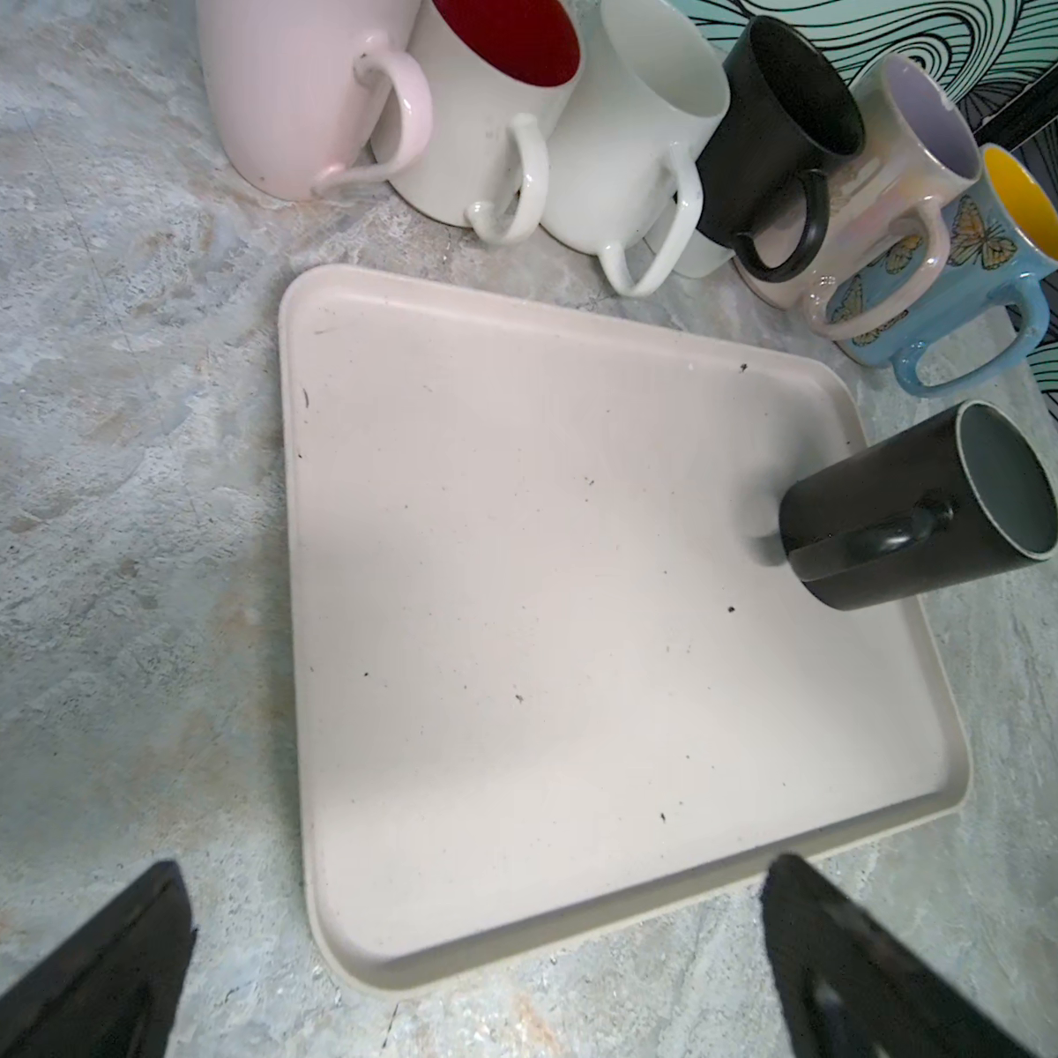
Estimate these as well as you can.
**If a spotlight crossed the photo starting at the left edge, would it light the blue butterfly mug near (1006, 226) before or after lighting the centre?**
after

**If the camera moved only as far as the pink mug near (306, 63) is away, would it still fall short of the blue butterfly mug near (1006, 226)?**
yes

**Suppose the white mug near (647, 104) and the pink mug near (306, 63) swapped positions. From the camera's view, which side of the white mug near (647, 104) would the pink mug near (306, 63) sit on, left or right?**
right

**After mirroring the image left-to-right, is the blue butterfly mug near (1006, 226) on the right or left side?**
left

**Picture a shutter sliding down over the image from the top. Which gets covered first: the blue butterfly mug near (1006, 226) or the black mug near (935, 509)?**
the blue butterfly mug

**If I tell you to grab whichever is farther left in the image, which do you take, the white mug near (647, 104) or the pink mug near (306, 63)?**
the pink mug

